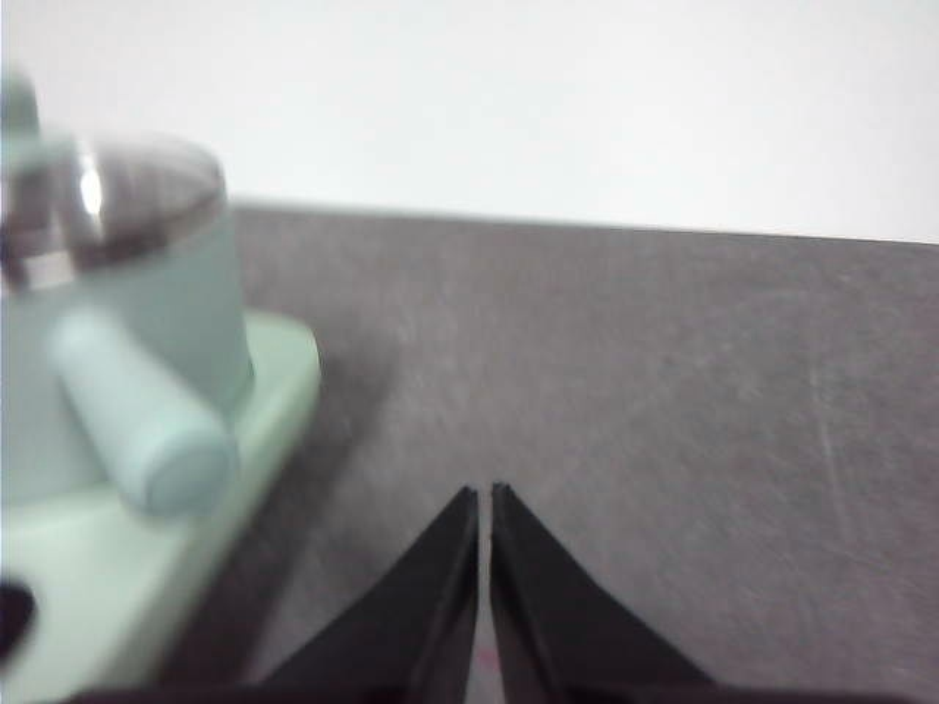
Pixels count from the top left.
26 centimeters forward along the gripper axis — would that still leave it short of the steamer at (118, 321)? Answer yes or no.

No

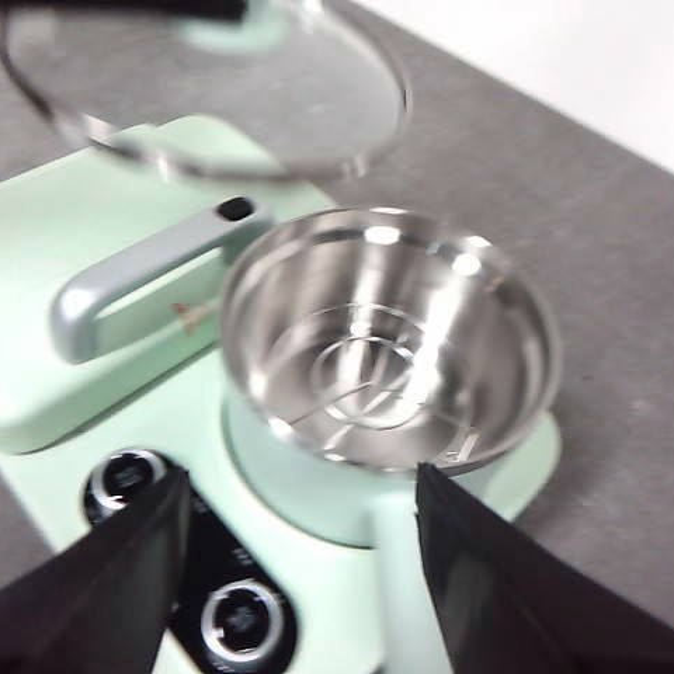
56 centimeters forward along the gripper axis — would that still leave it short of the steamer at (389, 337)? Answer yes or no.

No

